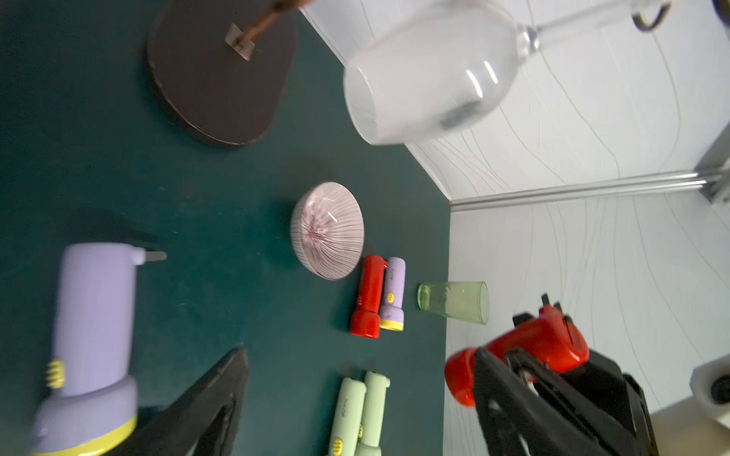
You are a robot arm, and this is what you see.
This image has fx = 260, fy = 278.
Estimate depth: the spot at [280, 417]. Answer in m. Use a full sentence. The camera sees the spot at [280, 417] at a depth of 0.295 metres.
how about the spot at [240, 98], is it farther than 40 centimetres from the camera no
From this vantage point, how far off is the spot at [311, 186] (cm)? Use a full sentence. Along the camera's viewing axis, the spot at [311, 186] is 36.3 centimetres out.
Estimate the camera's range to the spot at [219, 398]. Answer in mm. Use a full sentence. The distance between the lens and the spot at [219, 398] is 75 millimetres.
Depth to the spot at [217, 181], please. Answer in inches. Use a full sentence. The spot at [217, 181] is at a depth of 10.2 inches.
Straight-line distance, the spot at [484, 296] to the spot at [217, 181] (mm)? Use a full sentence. The Euclidean distance from the spot at [484, 296] to the spot at [217, 181] measures 529 millimetres.
